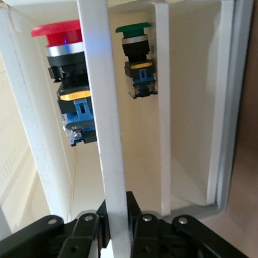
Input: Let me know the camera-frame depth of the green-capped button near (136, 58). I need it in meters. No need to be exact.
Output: That's 0.23 m.
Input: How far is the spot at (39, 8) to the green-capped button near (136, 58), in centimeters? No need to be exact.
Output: Estimated: 10 cm.
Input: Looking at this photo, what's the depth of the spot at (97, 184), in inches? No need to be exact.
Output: Looks like 13 in.
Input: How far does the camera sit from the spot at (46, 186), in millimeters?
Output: Close to 220 mm.
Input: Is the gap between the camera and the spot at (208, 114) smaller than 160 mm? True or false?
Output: False.
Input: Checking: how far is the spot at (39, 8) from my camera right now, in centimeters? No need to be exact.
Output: Roughly 16 cm from the viewpoint.
